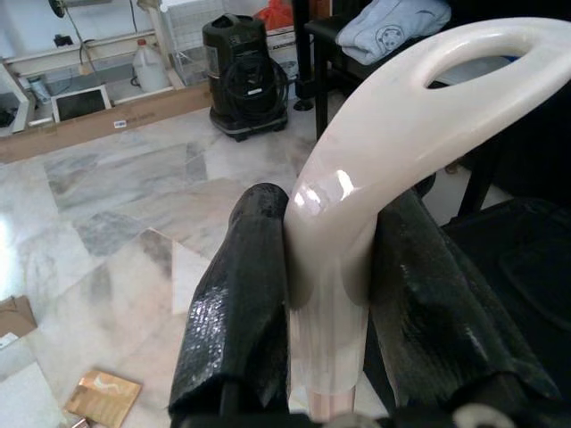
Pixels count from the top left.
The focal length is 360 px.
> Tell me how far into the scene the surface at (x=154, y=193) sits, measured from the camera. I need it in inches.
The range from the camera to the surface at (x=154, y=193) is 49.7 in.
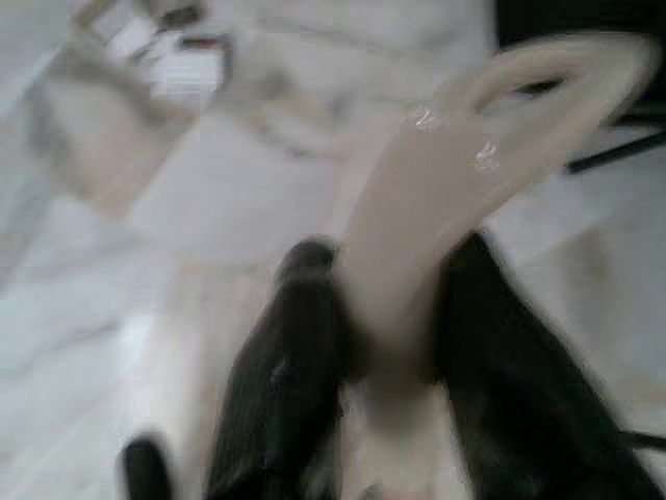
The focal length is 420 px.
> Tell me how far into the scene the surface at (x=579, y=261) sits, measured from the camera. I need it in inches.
The range from the camera to the surface at (x=579, y=261) is 31.8 in.
